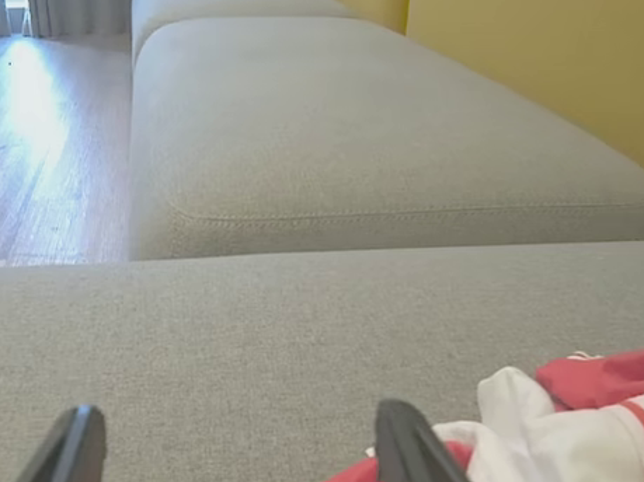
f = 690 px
[request] Straight-line distance, pixel (x=524, y=3) to pixel (x=465, y=135)?
A) 47 cm B) 28 cm C) 17 cm D) 10 cm
[reply] A) 47 cm
[request] What's the depth to pixel (x=524, y=3)?
A) 235 cm B) 119 cm
[reply] B) 119 cm
[request] Is it more than 500 cm from the camera to pixel (x=103, y=88)?
A) Yes B) No
[reply] B) No
[request] Distance of pixel (x=219, y=404) from the lens?
A) 31 cm B) 61 cm C) 117 cm
[reply] A) 31 cm
